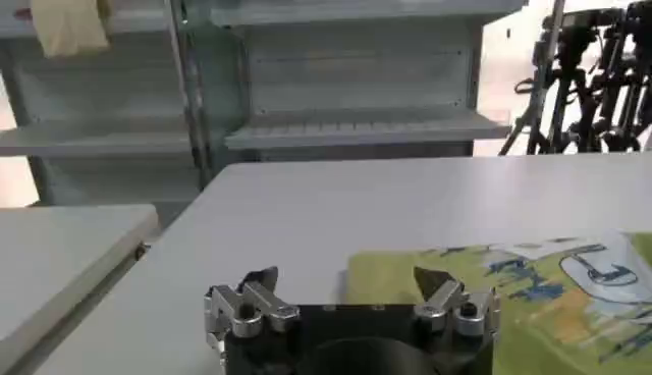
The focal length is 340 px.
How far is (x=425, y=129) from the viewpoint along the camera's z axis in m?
1.05

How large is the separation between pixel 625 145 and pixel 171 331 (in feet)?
4.93

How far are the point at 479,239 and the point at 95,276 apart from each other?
385 mm

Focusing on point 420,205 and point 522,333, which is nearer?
point 522,333

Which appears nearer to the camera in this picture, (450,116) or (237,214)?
(237,214)

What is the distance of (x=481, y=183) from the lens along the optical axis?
0.48 m

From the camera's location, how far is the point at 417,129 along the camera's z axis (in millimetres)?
1062

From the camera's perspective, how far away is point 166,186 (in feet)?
4.93

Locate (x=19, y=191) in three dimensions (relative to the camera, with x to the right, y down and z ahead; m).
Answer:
(-1.618, -0.003, 1.757)

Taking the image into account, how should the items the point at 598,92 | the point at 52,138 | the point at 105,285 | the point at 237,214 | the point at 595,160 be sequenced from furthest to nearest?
the point at 52,138, the point at 598,92, the point at 595,160, the point at 237,214, the point at 105,285

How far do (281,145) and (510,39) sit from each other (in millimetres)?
997

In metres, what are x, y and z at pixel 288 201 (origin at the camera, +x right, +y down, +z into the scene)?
(-0.052, 0.013, 0.455)

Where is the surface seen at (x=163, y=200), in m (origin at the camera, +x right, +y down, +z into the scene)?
(-0.742, 0.039, 1.520)

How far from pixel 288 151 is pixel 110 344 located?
3.932 ft

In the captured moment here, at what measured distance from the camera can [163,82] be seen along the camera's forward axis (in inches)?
53.50

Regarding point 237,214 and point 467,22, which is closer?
point 237,214

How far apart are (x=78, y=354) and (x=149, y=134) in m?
1.08

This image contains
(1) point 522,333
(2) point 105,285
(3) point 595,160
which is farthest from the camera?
(3) point 595,160

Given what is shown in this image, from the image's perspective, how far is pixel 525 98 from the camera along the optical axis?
4.383 ft

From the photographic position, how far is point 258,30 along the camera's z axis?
4.193 feet

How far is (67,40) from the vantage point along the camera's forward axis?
0.96m

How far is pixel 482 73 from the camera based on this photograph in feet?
4.36

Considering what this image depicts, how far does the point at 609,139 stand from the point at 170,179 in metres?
1.73
